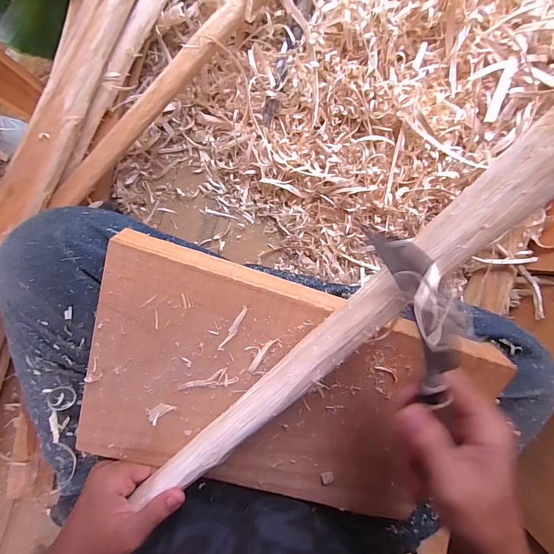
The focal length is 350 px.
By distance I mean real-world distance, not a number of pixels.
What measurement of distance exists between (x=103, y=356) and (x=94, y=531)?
0.143 metres

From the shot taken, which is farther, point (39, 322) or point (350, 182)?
point (350, 182)

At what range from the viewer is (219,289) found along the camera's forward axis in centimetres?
25.1

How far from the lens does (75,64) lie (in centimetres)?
38.8

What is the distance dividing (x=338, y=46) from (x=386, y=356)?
40.3cm

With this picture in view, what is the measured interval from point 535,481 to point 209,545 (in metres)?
0.351

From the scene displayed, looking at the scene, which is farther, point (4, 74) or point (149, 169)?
point (149, 169)

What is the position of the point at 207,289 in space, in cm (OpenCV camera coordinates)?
(-5.1, 0.9, 25.1)

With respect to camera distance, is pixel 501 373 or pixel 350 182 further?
pixel 350 182

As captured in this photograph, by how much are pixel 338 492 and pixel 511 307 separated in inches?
14.05

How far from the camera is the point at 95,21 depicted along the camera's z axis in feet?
1.262

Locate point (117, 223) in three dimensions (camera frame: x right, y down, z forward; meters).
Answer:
(-0.141, -0.048, 0.306)

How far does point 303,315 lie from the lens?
0.848ft

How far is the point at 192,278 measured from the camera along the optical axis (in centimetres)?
24.7

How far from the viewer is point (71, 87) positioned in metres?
0.388

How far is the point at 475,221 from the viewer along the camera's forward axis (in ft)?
0.582

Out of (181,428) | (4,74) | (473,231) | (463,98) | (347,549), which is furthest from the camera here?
(463,98)

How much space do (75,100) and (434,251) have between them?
41.8cm

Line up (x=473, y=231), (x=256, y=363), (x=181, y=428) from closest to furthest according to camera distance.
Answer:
(x=473, y=231) → (x=256, y=363) → (x=181, y=428)

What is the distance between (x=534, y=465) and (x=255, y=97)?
0.552 metres

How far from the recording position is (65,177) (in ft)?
1.363

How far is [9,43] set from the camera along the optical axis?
0.809m

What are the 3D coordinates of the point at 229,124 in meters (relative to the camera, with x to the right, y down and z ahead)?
(-0.066, -0.212, 0.480)
